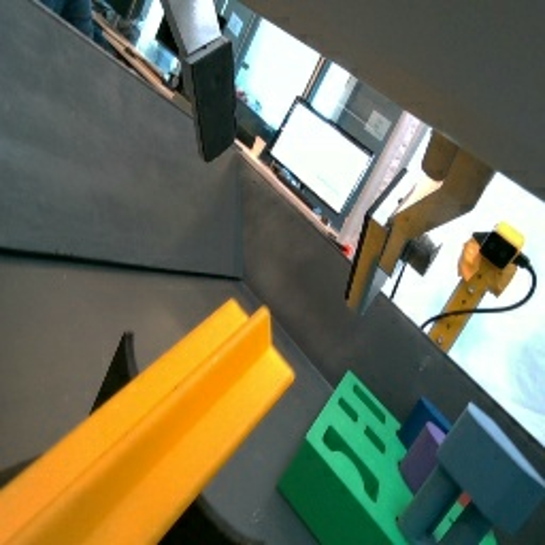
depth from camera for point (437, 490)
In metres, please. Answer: It's about 0.276 metres away.
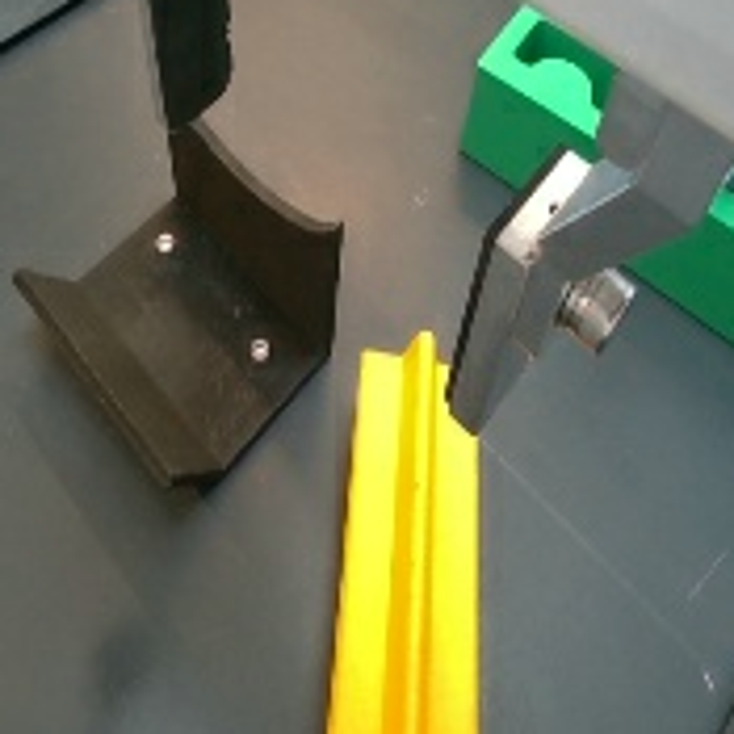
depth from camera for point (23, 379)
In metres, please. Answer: It's about 0.316 metres away.
